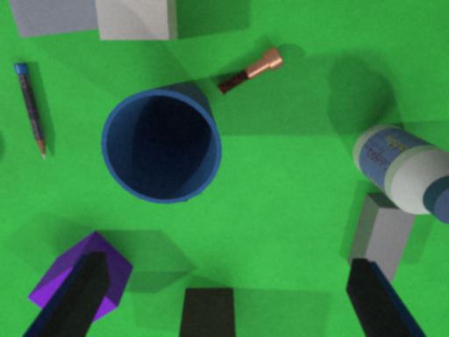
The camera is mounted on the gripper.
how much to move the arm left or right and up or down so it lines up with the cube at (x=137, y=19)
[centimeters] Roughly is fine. left: 7 / up: 8
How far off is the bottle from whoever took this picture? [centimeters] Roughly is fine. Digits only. 23
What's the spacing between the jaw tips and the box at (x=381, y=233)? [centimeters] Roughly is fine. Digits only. 26
